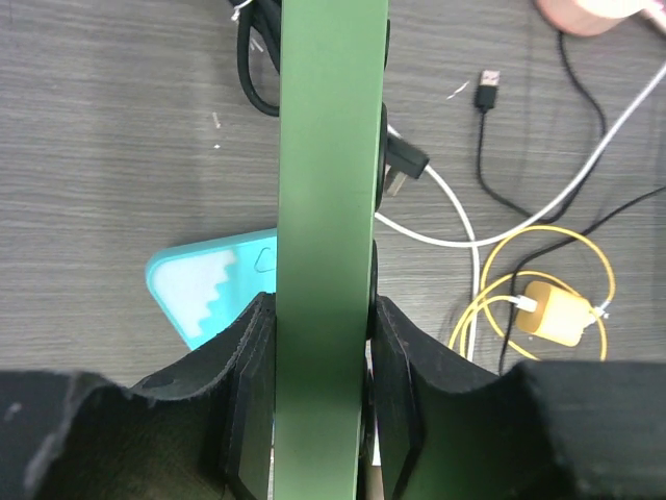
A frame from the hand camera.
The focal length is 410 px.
In camera coordinates, the surface at x=411, y=381 has a depth of 7 cm.
Along the camera's viewing axis, the surface at x=391, y=391 is 9 cm out.
The direct distance between the surface at x=331, y=475 and the surface at x=403, y=19 works out to 31 cm.
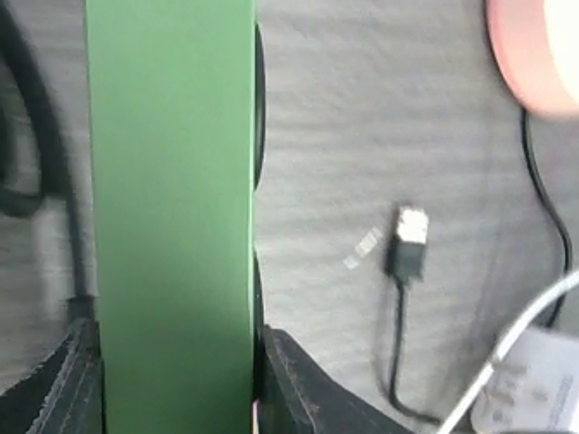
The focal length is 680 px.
In camera coordinates, the surface at x=186, y=400 has a depth of 12 cm.
Along the camera's viewing axis, the surface at x=428, y=388 is 32 cm out.
The direct distance between the surface at x=174, y=398 and the surface at x=428, y=388 works out to 22 cm.
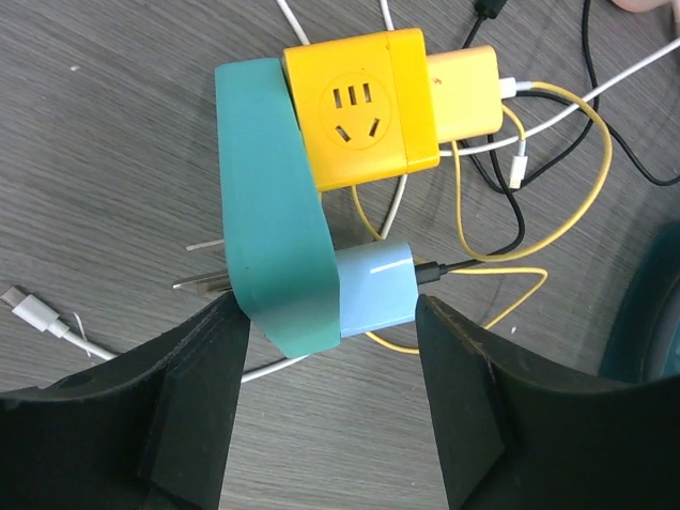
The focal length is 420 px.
In camera coordinates, the surface at x=586, y=192 has a depth of 32 cm.
Along the camera's viewing axis, the surface at x=183, y=15 is 20 cm out.
The direct distance between the surface at x=116, y=47 and the surface at x=520, y=210 works out to 25 cm.
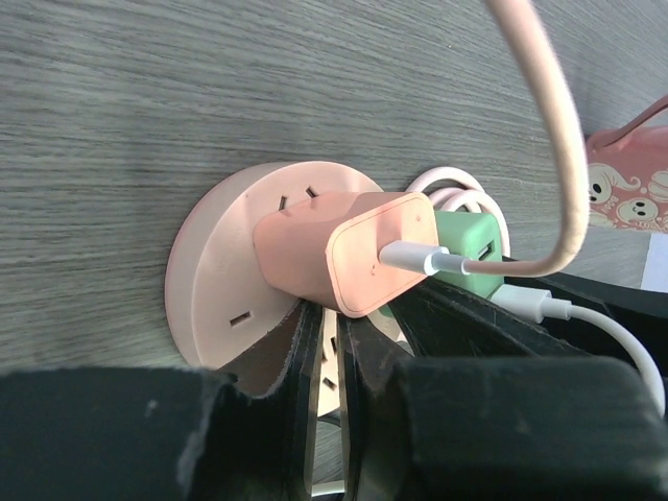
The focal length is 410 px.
In camera coordinates, the surface at x=409, y=225 has a depth of 12 cm.
Along the camera's viewing axis, the surface at x=189, y=77 is 14 cm out.
The direct distance between the surface at x=500, y=313 and the surface at x=25, y=321 works out to 15 cm.
